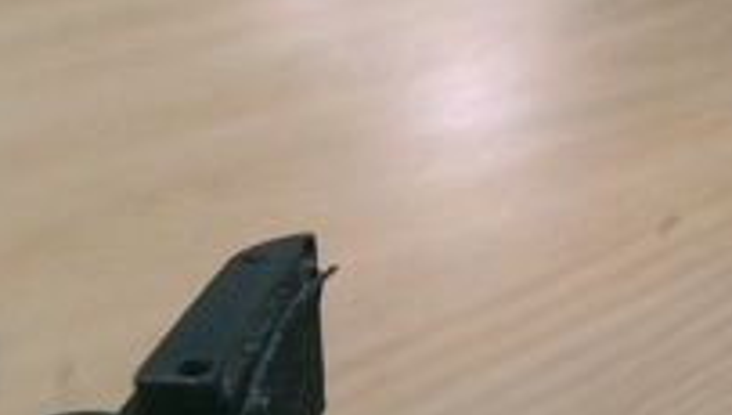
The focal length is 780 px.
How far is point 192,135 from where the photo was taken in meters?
0.33

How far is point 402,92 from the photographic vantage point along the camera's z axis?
354mm

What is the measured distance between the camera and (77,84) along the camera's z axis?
35.7 centimetres

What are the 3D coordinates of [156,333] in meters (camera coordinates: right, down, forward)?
(-0.066, 0.041, 0.257)

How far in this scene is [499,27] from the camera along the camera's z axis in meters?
0.40

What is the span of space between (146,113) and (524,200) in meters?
0.16

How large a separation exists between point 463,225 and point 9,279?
0.16m

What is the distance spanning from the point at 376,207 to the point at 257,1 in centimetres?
16.4

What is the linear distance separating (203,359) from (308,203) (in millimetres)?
228

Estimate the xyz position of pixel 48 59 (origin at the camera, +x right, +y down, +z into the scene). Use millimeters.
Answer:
(-141, -66, 372)

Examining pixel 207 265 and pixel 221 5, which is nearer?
pixel 207 265

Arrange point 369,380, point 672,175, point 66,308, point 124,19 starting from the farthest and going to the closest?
point 124,19 → point 672,175 → point 66,308 → point 369,380

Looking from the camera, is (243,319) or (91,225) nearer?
(243,319)

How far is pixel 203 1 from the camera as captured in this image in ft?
1.35

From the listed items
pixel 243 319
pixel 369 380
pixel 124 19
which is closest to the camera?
pixel 243 319

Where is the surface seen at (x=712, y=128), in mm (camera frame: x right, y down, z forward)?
(155, -36, 336)

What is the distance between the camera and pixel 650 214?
0.967 ft

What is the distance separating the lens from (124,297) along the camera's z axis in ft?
0.88

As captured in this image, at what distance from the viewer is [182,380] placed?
7.0 centimetres

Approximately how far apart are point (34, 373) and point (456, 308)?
133 mm

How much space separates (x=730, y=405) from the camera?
23.0 centimetres

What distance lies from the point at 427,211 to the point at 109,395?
0.13m

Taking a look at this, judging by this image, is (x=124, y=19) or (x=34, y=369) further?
(x=124, y=19)
